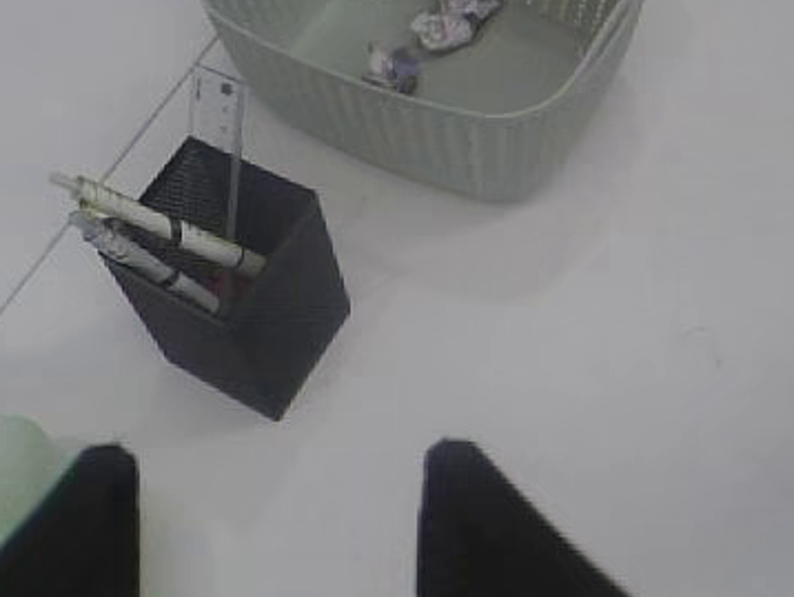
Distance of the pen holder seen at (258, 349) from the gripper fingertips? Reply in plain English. Straight-line range from the fingertips to the pen holder seen at (258, 349): 360 millimeters.
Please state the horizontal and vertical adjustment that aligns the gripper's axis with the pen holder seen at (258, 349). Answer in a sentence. To center the pen holder seen at (258, 349) on the tool axis, the gripper moves 4 millimeters left and 147 millimeters down.
